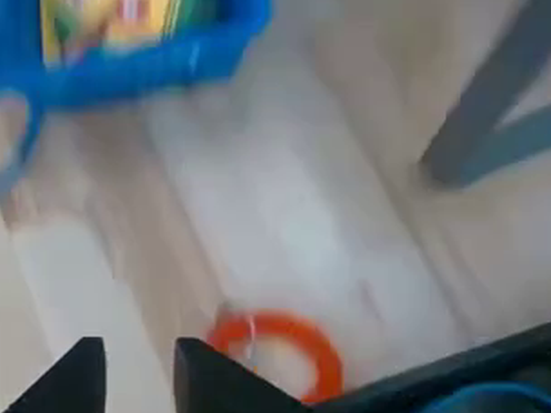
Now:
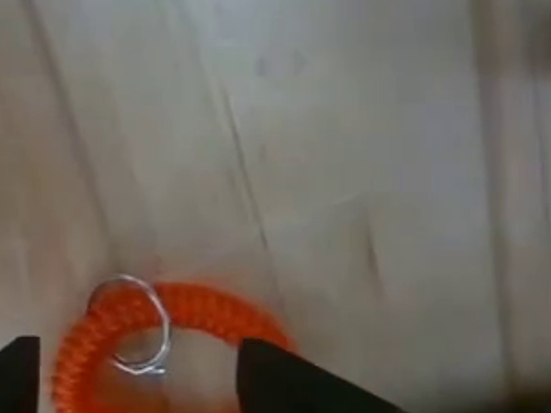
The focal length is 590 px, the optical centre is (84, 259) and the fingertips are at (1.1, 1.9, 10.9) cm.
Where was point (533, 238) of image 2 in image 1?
[463, 283]
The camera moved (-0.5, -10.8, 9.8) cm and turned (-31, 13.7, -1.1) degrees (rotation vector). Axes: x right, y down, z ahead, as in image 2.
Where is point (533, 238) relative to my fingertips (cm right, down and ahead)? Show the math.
Match in image 1: (463, 283)
Lens distortion: small
Without the rotation = (463, 283) rotated by (31, -13.7, 1.1) degrees = (321, -40)
Parallax in y = -40 − 238 = -278 px
Pixels from centre = -40 − 259 = -299 px
Depth = (focal length × move down − pixels from centre × move ahead) / parallax = (590 × (-10.8) − (-299) × 9.8) / (-278) = (-6372 − (-2930.2)) / (-278) = -3441.8 / (-278) = 12.4 cm
Right of the camera ≈ 9.6 cm
Down from the camera ≈ -0.5 cm
From the fingertips = (right, down, depth) − fingertips = (9.6, -0.5, 12.4) − (1.1, 1.9, 10.9) = (8.5, -2.4, 1.5) cm
Between the fingers? no
